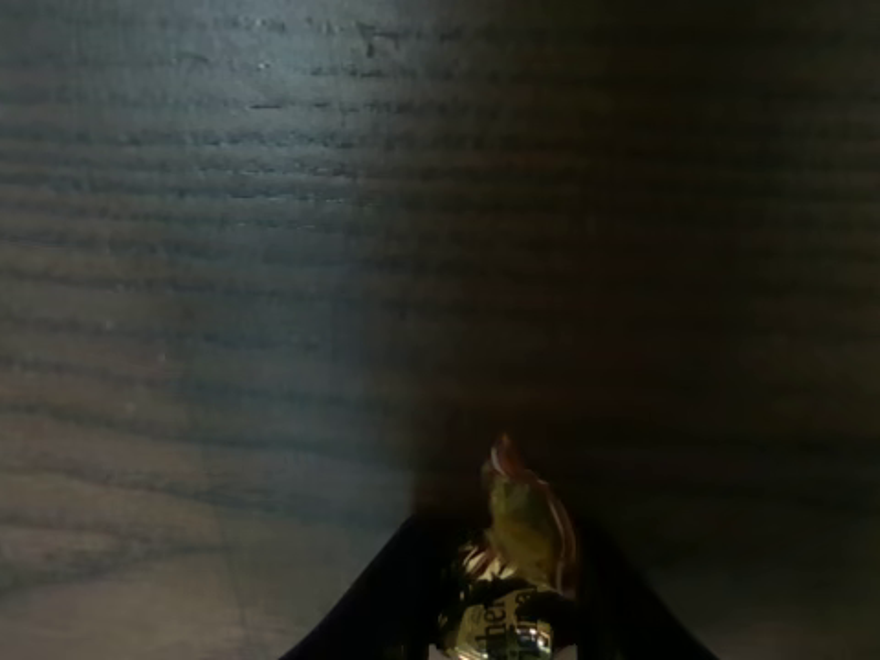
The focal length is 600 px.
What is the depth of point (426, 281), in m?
0.08
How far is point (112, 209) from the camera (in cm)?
7.8
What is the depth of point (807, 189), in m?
0.07
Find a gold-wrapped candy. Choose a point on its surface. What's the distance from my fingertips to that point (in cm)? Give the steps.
Where the fingertips would meet: at (515, 520), depth ≈ 9.9 cm
Gold-wrapped candy: at (514, 569), depth ≈ 7.9 cm
Forward = object depth − fingertip depth = 7.9 − 9.9 = -2.0 cm
Right of the fingertips ≈ 0.0 cm
Down from the fingertips ≈ 0.0 cm
Straight-line distance = √(forward² + right² + down²) = √((-2.0)² + 0.0² + 0.0²) = 2.0 cm
